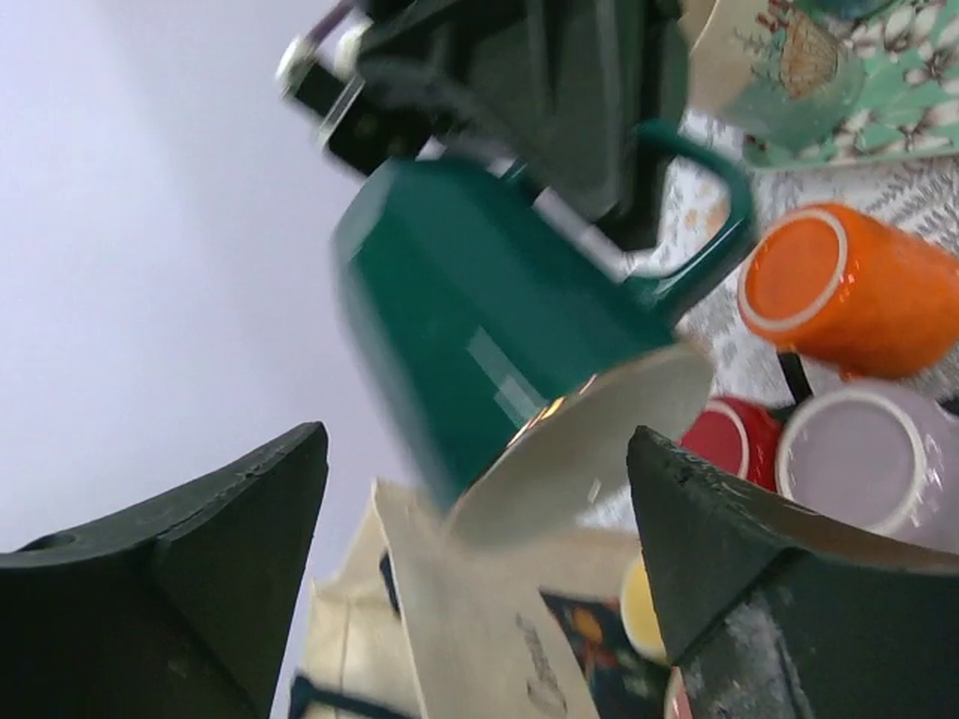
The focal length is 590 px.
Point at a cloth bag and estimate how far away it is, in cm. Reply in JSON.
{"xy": [514, 635], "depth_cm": 29.5}
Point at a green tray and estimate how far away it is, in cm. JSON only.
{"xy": [904, 119], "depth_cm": 37.4}
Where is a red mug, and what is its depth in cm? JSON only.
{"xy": [734, 435], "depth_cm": 32.8}
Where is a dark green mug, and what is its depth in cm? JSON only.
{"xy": [520, 366], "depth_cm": 13.7}
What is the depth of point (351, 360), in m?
0.623
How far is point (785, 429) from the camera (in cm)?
29.8
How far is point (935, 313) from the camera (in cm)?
30.7
